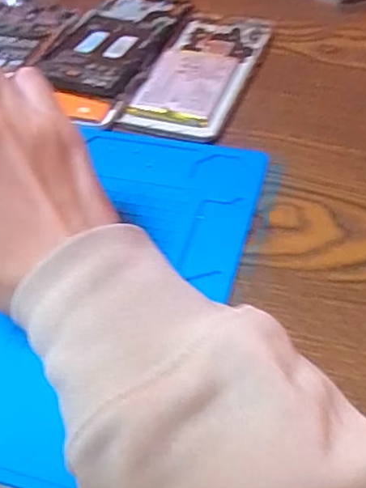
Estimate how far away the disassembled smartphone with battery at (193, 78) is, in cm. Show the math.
Opposite edges: (117, 124), (270, 25)
Actual size ≈ 13.4 cm
Size in the image = sqrt((270 - 117)^2 + (124 - 25)^2) = 182 px
Focal length ≈ 540 px
Depth = focal length * actual size / size in the image = 540 * 13.4 / 182 = 39.8 cm
